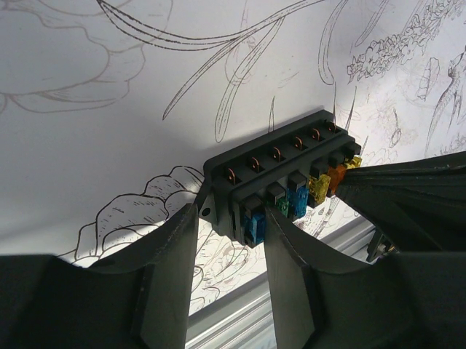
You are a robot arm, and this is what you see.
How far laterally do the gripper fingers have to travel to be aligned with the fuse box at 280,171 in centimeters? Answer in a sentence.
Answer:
The lateral move that lines the hand up with the fuse box at 280,171 is 3.1 centimeters right.
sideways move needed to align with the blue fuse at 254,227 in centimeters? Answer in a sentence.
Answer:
To be in line with the blue fuse at 254,227, the fingertips should slide 1.6 centimeters right.
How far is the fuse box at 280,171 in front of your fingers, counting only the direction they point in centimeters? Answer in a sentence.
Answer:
Counting only the direction the gripper points, the fuse box at 280,171 is ahead of the jaw tips by 1.4 centimeters.
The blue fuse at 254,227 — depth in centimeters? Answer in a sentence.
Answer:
The distance between the camera and the blue fuse at 254,227 comes out to 13.8 centimeters.
